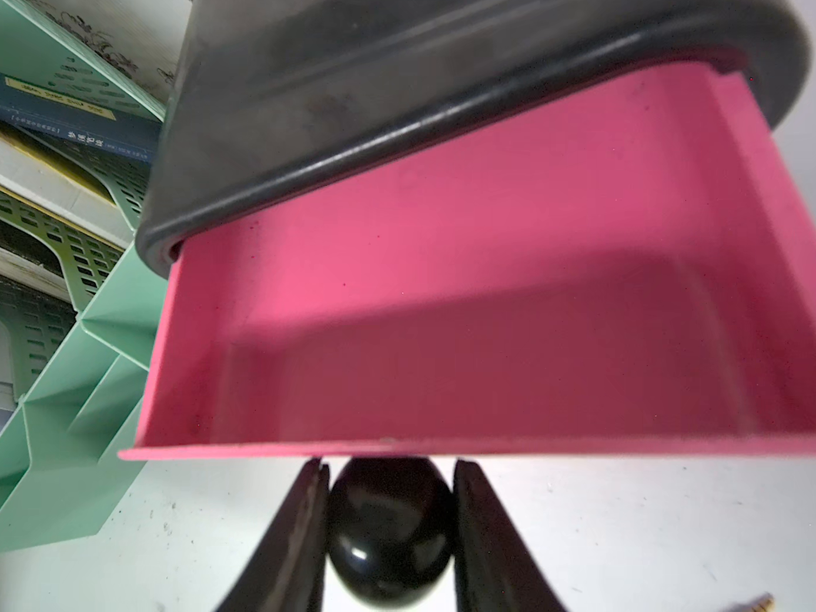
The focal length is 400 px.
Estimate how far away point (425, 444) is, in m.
0.085
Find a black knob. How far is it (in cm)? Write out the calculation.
Location: (389, 498)
Edges: (328, 532), (454, 532)
Span in pixels = 454 - 328 = 126 px
True span ≈ 2.6 cm
Depth = focal length × true span / span in pixels = 400 × 2.6 / 126 = 8.3 cm
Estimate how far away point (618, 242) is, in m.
0.110
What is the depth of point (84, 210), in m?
0.360
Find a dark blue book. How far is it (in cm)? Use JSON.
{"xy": [36, 108], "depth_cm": 35.4}
